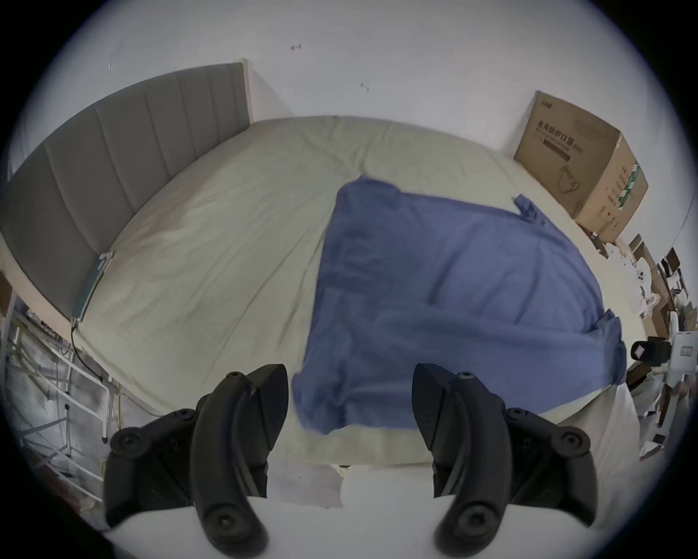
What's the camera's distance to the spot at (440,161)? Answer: 49.4 cm
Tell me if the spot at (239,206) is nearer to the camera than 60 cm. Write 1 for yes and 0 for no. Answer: 1
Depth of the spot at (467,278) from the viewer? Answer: 24.6 cm
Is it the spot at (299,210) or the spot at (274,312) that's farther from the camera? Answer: the spot at (299,210)
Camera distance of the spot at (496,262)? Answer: 27.1 cm
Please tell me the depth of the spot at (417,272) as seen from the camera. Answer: 24.6 cm
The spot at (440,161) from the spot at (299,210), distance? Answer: 45.2 cm
